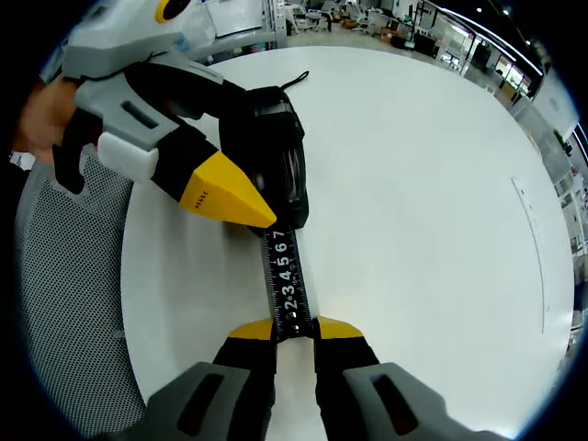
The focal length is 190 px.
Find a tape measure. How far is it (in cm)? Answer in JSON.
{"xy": [287, 291], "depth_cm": 11.8}
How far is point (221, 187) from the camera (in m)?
0.08
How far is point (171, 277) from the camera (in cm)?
13.9
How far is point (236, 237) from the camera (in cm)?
14.9
